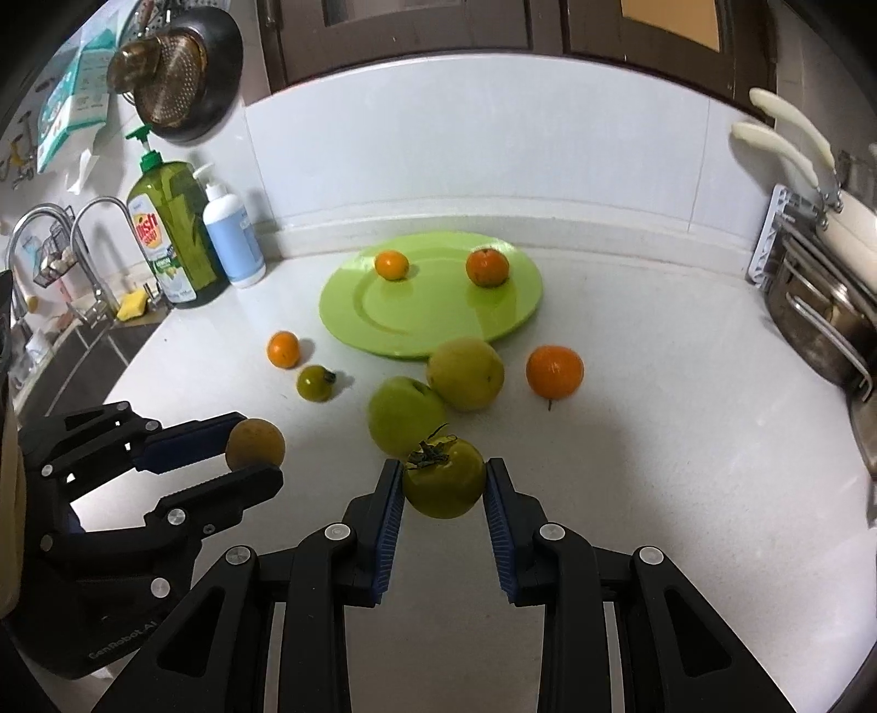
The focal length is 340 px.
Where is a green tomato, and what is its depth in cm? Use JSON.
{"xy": [443, 484], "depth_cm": 10.3}
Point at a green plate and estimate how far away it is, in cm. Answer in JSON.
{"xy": [403, 318], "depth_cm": 30.8}
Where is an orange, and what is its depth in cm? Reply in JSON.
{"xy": [281, 350], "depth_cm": 26.6}
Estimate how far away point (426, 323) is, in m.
0.30
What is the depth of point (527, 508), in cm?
9.0
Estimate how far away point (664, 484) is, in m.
0.18
